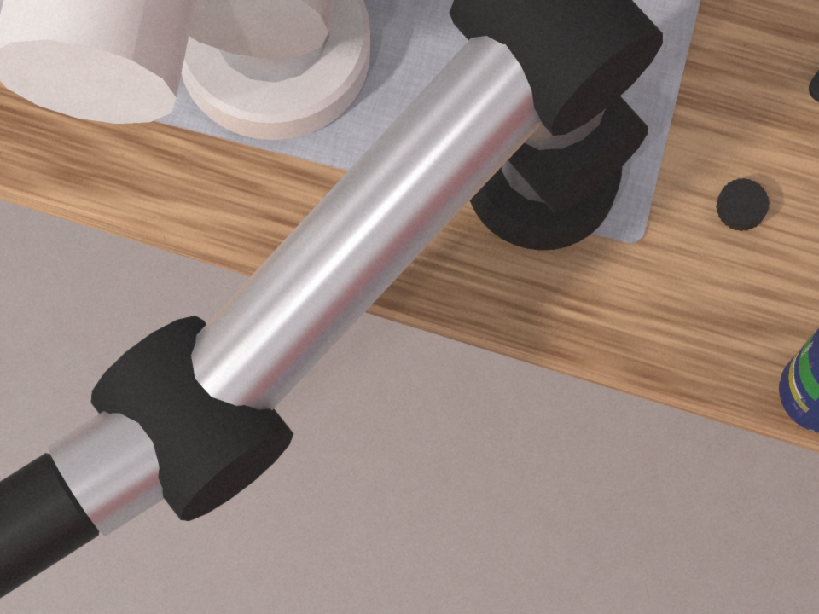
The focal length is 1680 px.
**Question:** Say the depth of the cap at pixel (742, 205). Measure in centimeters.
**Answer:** The picture puts the cap at pixel (742, 205) at a depth of 106.1 cm.

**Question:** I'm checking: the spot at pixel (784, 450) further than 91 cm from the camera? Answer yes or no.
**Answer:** Yes

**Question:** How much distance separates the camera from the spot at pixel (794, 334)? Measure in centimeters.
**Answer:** In this image, the depth of the spot at pixel (794, 334) is roughly 104.8 cm.

